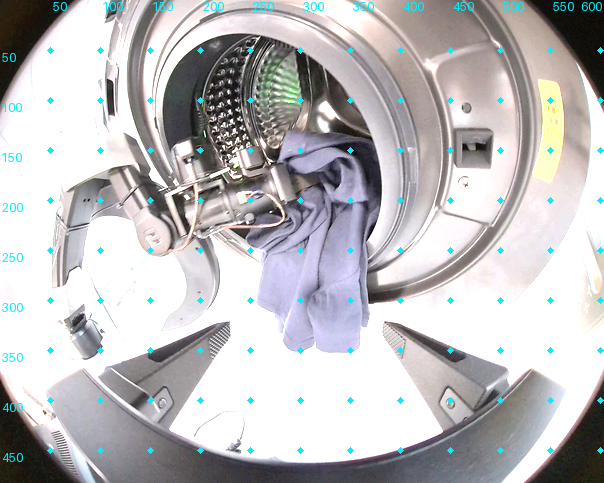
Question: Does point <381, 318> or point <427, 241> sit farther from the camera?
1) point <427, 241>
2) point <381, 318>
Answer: 2

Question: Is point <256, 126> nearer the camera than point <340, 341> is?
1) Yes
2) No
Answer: 2

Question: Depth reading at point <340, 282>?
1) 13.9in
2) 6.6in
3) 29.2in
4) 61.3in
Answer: 2

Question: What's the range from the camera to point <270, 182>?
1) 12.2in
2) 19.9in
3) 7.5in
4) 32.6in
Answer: 3

